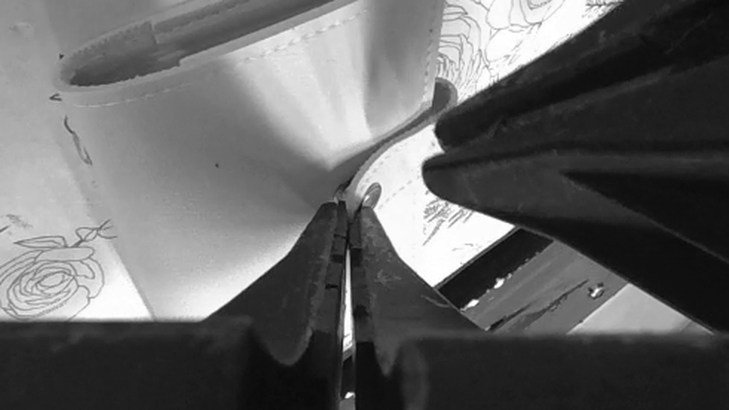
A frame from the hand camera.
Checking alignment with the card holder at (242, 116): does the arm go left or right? left
